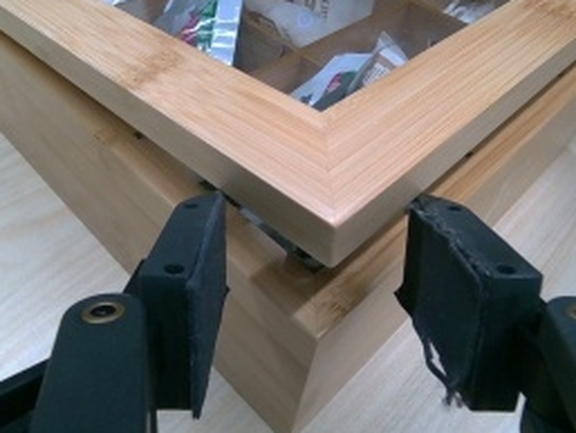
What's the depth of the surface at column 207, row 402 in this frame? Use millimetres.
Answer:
About 167 mm from the camera.
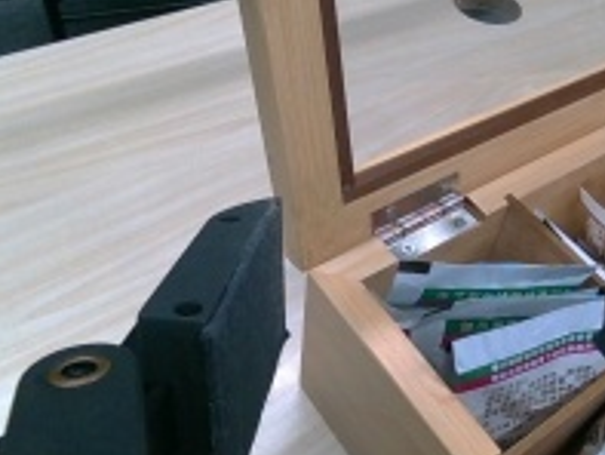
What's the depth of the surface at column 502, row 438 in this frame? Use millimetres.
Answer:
About 204 mm from the camera.
